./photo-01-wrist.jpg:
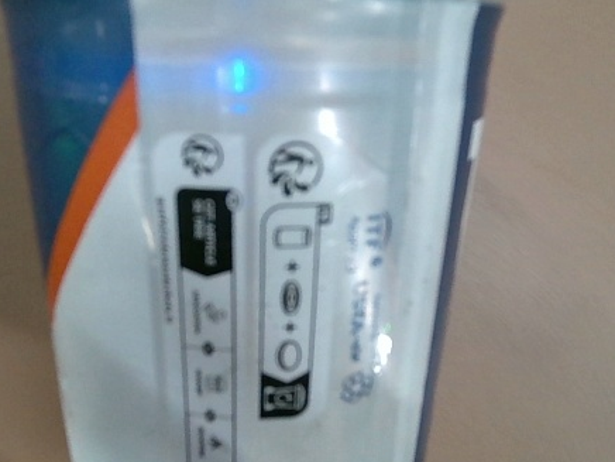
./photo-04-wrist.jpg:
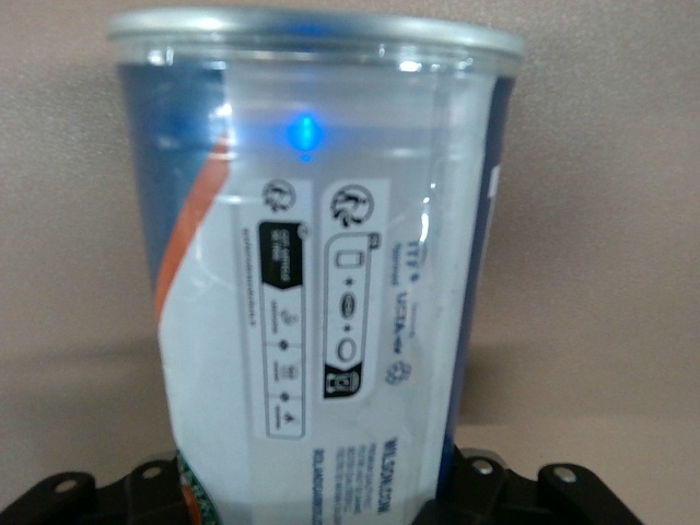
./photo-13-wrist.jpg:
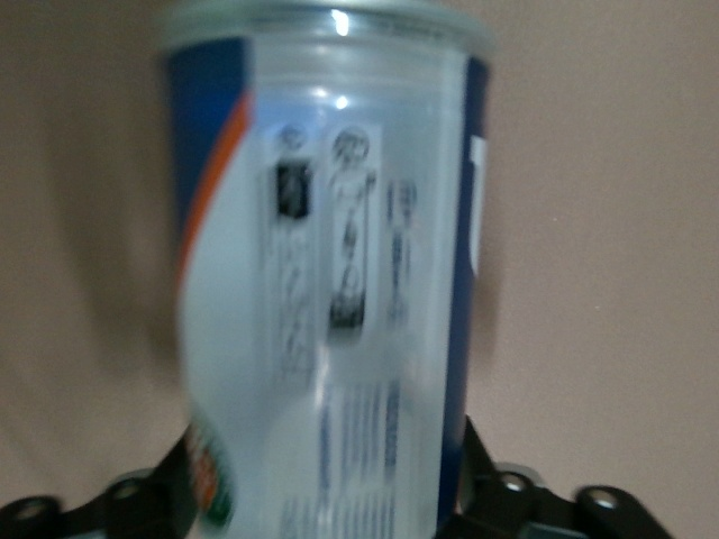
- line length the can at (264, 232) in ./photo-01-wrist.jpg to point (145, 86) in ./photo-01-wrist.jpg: 2.3 cm
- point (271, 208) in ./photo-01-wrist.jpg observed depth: 6.8 cm
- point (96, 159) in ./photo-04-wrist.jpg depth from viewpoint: 13.0 cm
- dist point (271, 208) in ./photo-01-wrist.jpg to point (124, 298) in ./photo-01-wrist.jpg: 2.4 cm
